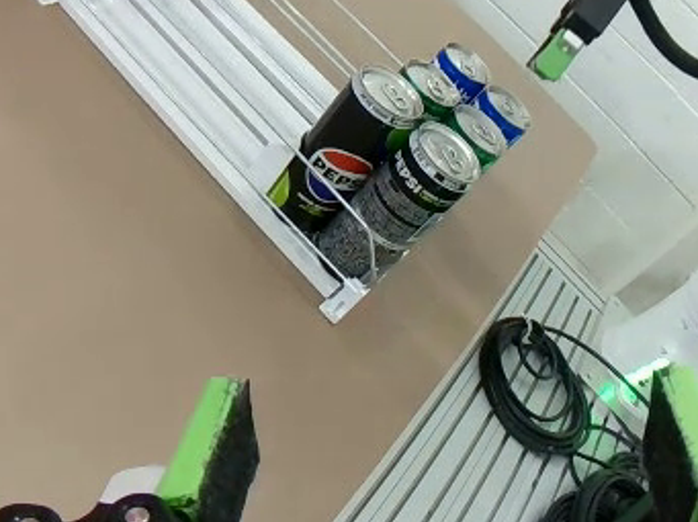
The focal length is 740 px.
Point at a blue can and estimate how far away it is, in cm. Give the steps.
Position in the image: (494, 99)
Opposite edges: (482, 91), (522, 131)
Size in pixels = sqrt((522 - 482)**2 + (131 - 91)**2) = 57 px
Real size ~ 4.9 cm
Distance = focal length * real size / size in pixels = 740 * 4.9 / 57 = 63.6 cm
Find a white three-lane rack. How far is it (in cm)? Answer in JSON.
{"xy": [211, 37], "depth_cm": 69.1}
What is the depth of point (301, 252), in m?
0.561
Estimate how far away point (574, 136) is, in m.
1.071
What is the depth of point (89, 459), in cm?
36.7
